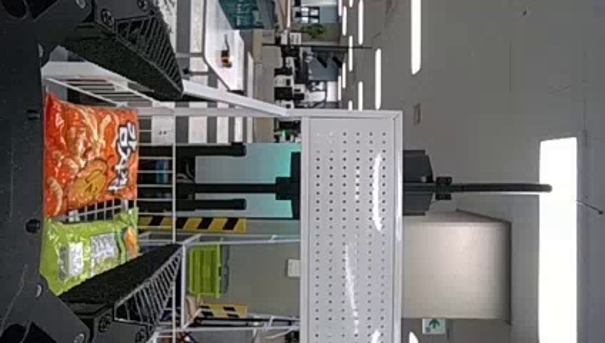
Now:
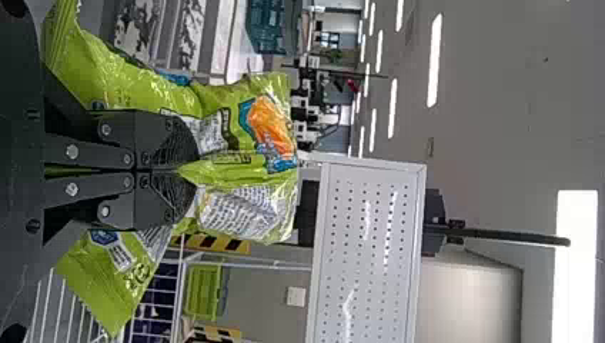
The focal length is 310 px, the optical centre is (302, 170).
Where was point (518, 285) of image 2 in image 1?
[507, 236]
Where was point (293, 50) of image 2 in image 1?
[270, 22]
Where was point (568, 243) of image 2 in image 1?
[550, 189]
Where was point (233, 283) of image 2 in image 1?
[233, 260]
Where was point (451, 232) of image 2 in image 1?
[439, 189]
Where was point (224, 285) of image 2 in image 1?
[225, 262]
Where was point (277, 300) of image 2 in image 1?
[279, 273]
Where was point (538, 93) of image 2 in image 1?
[518, 48]
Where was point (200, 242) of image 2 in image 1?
[197, 224]
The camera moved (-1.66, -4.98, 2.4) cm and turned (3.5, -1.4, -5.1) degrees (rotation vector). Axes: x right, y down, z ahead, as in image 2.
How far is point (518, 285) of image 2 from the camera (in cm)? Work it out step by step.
Same point in image 1: (507, 236)
Lens distortion: small
With the camera's turn undone = (507, 236) rotated by (-3.5, 1.4, 5.1) degrees = (514, 276)
Disparity in y = 276 - 285 = -9 px, too small to triangulate
Depth ~ 212.7 cm
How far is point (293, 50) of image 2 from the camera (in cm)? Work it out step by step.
Same point in image 1: (270, 22)
Lens distortion: small
With the camera's turn undone = (270, 22) rotated by (-3.5, 1.4, 5.1) degrees = (290, 43)
Disparity in y = 43 - 50 = -7 px, too small to triangulate
Depth ~ 185.5 cm
